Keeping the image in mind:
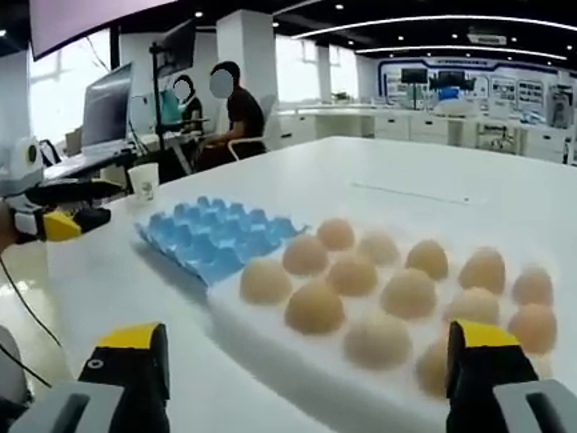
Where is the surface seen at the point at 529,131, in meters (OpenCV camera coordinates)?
(2.157, -0.727, 1.751)

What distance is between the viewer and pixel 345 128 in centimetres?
368.9

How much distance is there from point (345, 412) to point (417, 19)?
18.924 ft

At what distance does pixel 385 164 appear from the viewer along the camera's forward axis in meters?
0.72

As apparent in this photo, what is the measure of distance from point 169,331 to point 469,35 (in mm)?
6978

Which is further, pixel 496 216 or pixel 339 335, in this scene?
pixel 496 216

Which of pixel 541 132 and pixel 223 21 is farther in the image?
pixel 223 21

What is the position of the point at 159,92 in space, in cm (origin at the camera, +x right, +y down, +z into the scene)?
(-91.8, -84.3, 168.4)

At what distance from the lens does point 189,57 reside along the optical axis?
5.026 ft

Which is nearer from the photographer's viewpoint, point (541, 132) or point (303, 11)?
point (541, 132)

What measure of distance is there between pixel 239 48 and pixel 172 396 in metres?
4.67

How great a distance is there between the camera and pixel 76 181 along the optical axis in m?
0.31

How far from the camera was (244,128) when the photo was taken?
6.812 feet

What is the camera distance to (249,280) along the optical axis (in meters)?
0.23

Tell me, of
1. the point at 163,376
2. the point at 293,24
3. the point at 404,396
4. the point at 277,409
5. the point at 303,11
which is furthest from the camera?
the point at 293,24

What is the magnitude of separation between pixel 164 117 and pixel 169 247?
5.834 feet

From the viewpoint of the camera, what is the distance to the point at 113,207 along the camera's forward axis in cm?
58.5

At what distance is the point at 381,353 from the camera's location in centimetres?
14.9

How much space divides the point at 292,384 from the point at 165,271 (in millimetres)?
224

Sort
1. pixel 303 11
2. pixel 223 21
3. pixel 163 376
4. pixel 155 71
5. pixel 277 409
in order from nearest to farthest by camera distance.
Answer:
pixel 163 376
pixel 277 409
pixel 155 71
pixel 223 21
pixel 303 11

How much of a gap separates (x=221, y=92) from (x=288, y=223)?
1987mm

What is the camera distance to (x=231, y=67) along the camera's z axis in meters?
1.92

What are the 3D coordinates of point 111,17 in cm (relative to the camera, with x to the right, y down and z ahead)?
(-53.3, -55.8, 54.3)
